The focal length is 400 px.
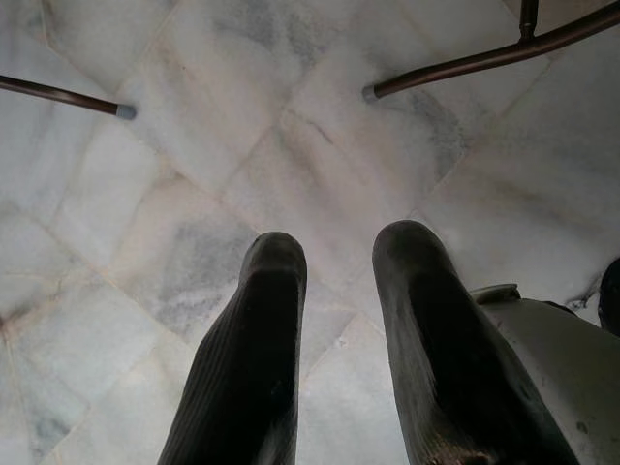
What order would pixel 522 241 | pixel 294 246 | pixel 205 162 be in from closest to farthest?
1. pixel 294 246
2. pixel 522 241
3. pixel 205 162

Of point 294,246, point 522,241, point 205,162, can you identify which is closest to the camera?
point 294,246

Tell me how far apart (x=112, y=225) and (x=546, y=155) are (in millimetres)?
776

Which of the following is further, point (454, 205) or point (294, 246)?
point (454, 205)

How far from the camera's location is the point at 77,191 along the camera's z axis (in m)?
0.778

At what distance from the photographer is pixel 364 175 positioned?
0.674m

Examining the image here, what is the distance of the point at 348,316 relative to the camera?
2.253 ft

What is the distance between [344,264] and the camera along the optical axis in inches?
26.93

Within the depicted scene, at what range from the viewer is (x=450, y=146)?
0.649 meters

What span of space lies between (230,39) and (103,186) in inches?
14.51

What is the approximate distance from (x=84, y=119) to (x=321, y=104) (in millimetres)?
469

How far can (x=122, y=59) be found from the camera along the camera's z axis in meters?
0.750

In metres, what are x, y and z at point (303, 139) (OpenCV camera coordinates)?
(-0.014, -0.163, 0.692)

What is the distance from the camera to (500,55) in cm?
50.8

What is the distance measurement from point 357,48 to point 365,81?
58mm

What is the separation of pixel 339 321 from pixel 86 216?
52.8cm

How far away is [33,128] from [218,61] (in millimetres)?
414

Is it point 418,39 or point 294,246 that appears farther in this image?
point 418,39

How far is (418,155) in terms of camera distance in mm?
658

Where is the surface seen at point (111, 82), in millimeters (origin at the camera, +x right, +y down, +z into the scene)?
(-382, -287, 756)

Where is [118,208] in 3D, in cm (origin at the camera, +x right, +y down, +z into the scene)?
(-37.0, -4.6, 76.0)

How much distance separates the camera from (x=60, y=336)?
0.795 m
